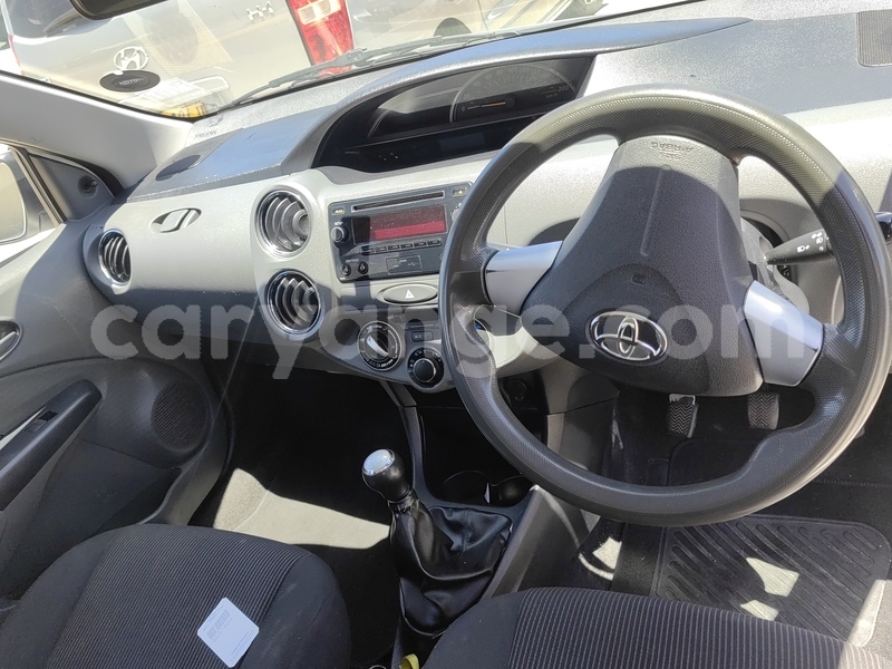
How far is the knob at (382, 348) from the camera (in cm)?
86.5
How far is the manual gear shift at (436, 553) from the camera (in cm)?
83.2
